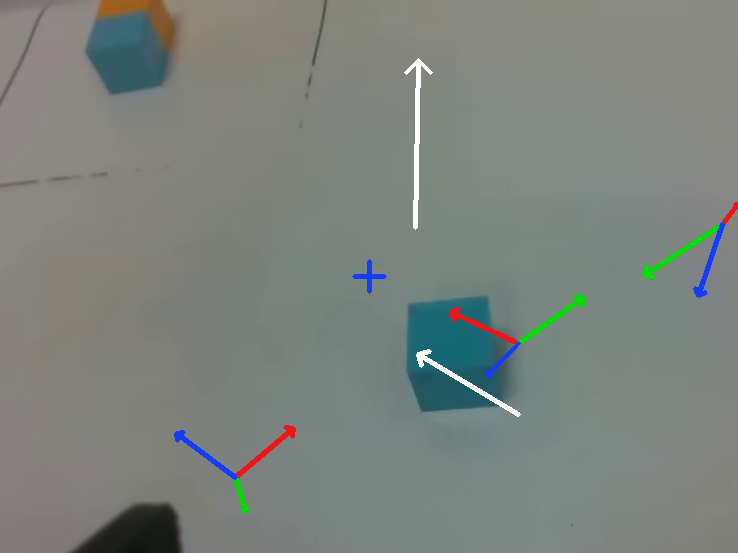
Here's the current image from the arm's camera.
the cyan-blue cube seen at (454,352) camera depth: 39 centimetres
